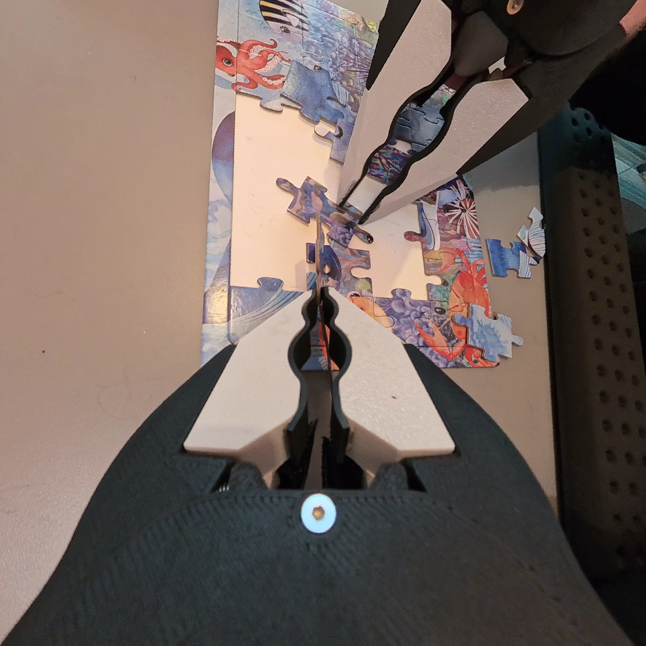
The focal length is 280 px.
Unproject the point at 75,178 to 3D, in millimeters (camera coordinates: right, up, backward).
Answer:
(-129, 76, -143)

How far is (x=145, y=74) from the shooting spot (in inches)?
6.52

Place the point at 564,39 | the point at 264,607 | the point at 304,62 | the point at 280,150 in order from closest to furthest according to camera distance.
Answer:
the point at 264,607 < the point at 564,39 < the point at 280,150 < the point at 304,62

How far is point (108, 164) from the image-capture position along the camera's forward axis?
0.150m

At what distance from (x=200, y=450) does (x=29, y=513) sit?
0.390 feet

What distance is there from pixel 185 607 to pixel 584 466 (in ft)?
0.927

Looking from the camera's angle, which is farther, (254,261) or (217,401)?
(254,261)

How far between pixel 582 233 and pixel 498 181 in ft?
0.289

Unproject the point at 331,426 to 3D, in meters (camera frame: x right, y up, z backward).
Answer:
(0.002, -0.029, -0.080)

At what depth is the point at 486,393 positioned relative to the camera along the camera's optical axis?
0.212 meters

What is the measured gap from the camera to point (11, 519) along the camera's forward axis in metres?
0.113

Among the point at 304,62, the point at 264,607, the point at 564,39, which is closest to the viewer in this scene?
the point at 264,607

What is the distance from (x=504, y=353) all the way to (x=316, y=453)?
168mm

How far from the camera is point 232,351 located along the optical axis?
0.301 ft

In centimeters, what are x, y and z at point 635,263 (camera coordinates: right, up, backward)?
(35.0, 6.7, -31.5)

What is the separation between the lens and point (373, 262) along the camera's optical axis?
0.649 feet

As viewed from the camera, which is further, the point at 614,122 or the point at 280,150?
the point at 614,122

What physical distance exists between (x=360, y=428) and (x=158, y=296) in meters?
0.131

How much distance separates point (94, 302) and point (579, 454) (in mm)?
336

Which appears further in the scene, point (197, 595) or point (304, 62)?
point (304, 62)

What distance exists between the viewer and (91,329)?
0.440 ft

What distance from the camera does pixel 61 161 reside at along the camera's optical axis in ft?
0.467

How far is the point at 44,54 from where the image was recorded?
148 mm
